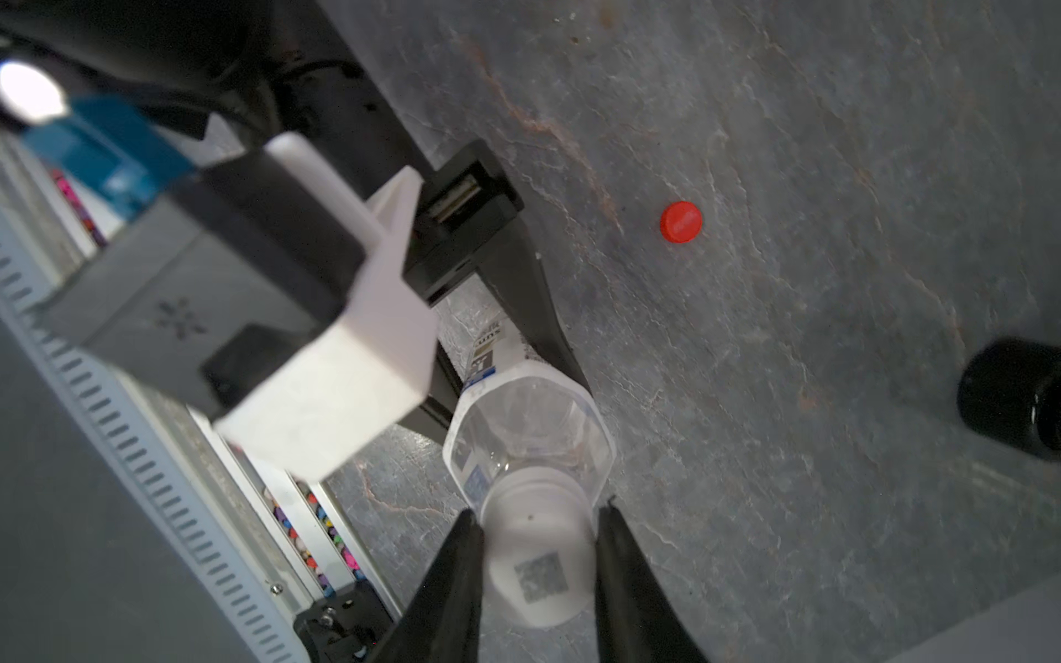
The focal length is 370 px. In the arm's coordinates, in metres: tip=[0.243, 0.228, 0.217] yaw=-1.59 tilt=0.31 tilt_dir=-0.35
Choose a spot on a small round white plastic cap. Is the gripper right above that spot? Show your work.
Small round white plastic cap: pixel (539, 560)
Where the gripper would land: (535, 534)
Gap right in the picture ≈ 0.000 m
Gap up in the picture ≈ 0.000 m
Picture right, in the arm's axes = (cos(yaw), sin(yaw)) = (cos(-1.59), sin(-1.59)) = (-0.019, -1.000)
Picture up, in the arm's axes = (-sin(yaw), cos(yaw)) = (1.000, -0.019)
Move = gap right × picture right + gap up × picture up = 0.000 × (-0.019, -1.000) + 0.000 × (1.000, -0.019) = (0.000, 0.000) m
New position = tip + move = (0.243, 0.228) + (0.000, 0.000) = (0.243, 0.228) m
Length of the move = √(0.000² + 0.000²) = 0.000 m
Lined up (within 0.02 m)? 0.000 < 0.02, so yes
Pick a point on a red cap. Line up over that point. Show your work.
Red cap: pixel (683, 219)
Where the gripper would land: (535, 534)
Gap right in the picture ≈ 0.132 m
Gap up in the picture ≈ 0.091 m
Picture right, in the arm's axes = (cos(yaw), sin(yaw)) = (cos(-1.59), sin(-1.59)) = (-0.019, -1.000)
Picture up, in the arm's axes = (-sin(yaw), cos(yaw)) = (1.000, -0.019)
Move = gap right × picture right + gap up × picture up = 0.132 × (-0.019, -1.000) + 0.091 × (1.000, -0.019) = (0.088, -0.134) m
New position = tip + move = (0.243, 0.228) + (0.088, -0.134) = (0.331, 0.094) m
Length of the move = √(0.088² + (-0.134)²) = 0.160 m
Lined up to begin with (within 0.02 m)? 0.160 ≥ 0.02, so no
